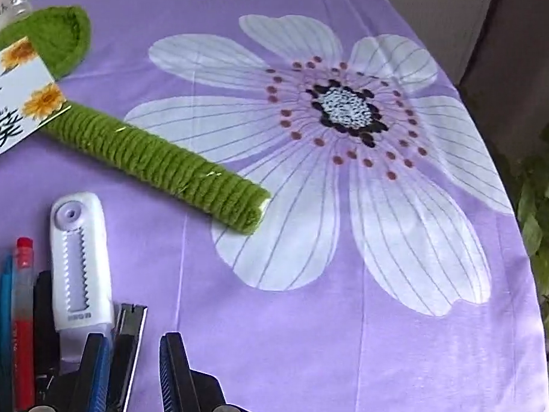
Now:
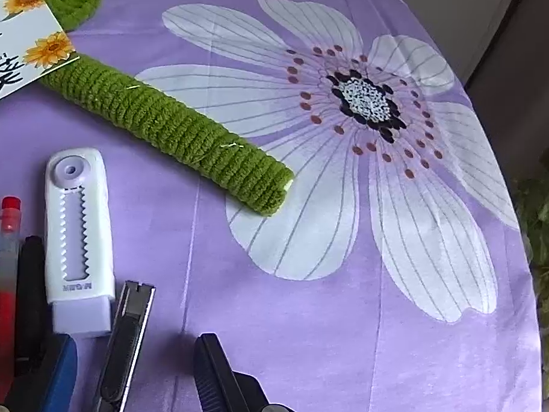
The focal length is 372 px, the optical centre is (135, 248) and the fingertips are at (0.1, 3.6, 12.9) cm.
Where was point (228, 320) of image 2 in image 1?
[215, 332]
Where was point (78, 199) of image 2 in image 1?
[78, 239]
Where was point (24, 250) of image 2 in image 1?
[38, 283]
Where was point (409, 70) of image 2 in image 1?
[390, 70]
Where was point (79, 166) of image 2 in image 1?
[78, 210]
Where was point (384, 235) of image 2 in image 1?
[366, 239]
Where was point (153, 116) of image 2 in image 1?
[139, 155]
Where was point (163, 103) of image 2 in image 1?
[146, 142]
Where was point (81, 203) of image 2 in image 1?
[81, 243]
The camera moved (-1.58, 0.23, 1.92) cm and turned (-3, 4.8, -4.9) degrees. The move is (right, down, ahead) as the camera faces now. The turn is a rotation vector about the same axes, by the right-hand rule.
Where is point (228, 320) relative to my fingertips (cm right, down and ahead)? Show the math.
Same point in image 1: (215, 332)
Lens distortion: small
With the camera's turn undone = (215, 332) rotated by (3, -4.8, 4.9) degrees = (176, 316)
Shift in x = 176 − 228 = -52 px
Pixels from centre = 176 − 135 = 41 px
Depth = (focal length × move right − pixels from centre × move ahead) ÷ shift = (372 × (-1.58) − 41 × 1.92) ÷ (-52) = (-587.76 − 78.72) ÷ (-52) = -666.48 ÷ (-52) = 12.8 cm
Right of the camera ≈ 3.3 cm
Down from the camera ≈ 2.6 cm
From the fingertips = (right, down, depth) − fingertips = (3.3, 2.6, 12.8) − (0.1, 3.6, 12.9) = (3.2, -1.0, -0.1) cm
Would the fingertips close on that exact spot? maybe
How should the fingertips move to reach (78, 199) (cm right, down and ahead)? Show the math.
Same point in image 1: (78, 239)
Lens distortion: small
With the camera's turn undone = (78, 239) rotated by (3, -4.8, 4.9) degrees = (47, 213)
Shift in x = 47 − 78 = -31 px
Pixels from centre = 47 − 135 = -88 px
Depth = (focal length × move right − pixels from centre × move ahead) ÷ shift = (372 × (-1.58) − (-88) × 1.92) ÷ (-31) = (-587.76 − (-168.96)) ÷ (-31) = -418.8 ÷ (-31) = 13.5 cm
Right of the camera = (x − centre x) × depth ÷ focal length = (78 − 135) × 13.5 ÷ 372 = -2.1 cm
Down from the camera = (y − centre y) × depth ÷ focal length = (199 − 248) × 13.5 ÷ 372 = -1.8 cm
From the fingertips = (right, down, depth) − fingertips = (-2.1, -1.8, 13.5) − (0.1, 3.6, 12.9) = (-2.2, -5.4, 0.6) cm
Would the fingertips close on that exact spot? no
